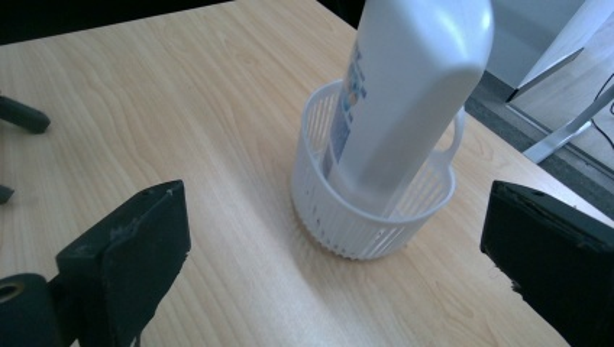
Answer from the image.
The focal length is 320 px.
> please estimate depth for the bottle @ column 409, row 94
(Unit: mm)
Close to 145 millimeters.
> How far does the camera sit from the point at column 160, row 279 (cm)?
I'd say 7.5 centimeters.
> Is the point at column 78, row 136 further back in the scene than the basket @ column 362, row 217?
Yes
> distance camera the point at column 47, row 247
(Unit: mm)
Roughly 252 millimeters.
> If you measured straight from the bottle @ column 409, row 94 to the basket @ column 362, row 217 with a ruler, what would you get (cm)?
Somewhere around 8.3 centimeters.
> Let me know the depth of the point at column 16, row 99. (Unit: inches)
Approximately 13.5 inches.
